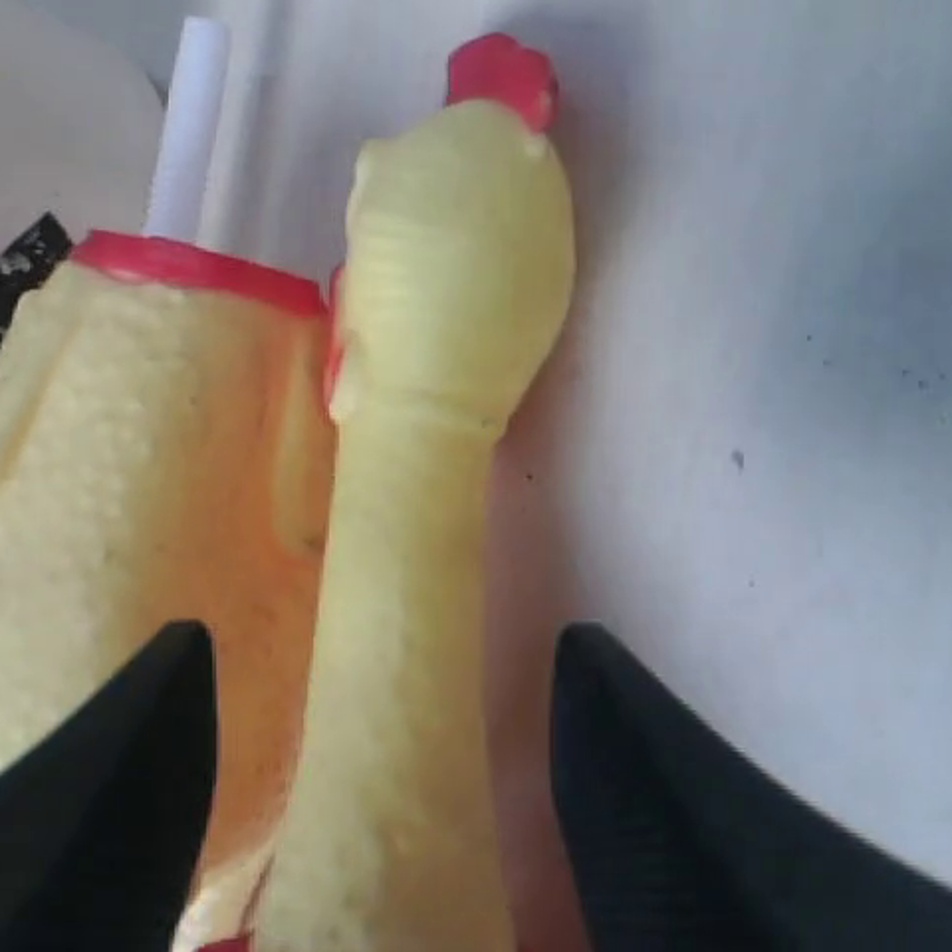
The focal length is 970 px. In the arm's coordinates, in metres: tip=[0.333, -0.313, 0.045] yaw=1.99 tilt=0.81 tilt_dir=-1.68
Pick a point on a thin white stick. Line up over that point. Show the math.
Thin white stick: at (195, 94)
Spot straight below the gripper: (637, 624)
Error right in the image ≈ -0.101 m
Error up in the image ≈ 0.111 m
Image right, in the arm's axes = (cos(yaw), sin(yaw)) = (cos(1.99), sin(1.99)) = (-0.407, 0.913)
Image up, in the arm's axes = (-sin(yaw), cos(yaw)) = (-0.913, -0.407)
Move = error right × image right + error up × image up = -0.101 × (-0.407, 0.913) + 0.111 × (-0.913, -0.407) = (-0.060, -0.137) m
Target = tip + move = (0.333, -0.313) + (-0.060, -0.137) = (0.273, -0.450) m
Length of the move = √((-0.060)² + (-0.137)²) = 0.150 m
Already lined up (within 0.02 m)? 0.150 ≥ 0.02, so no
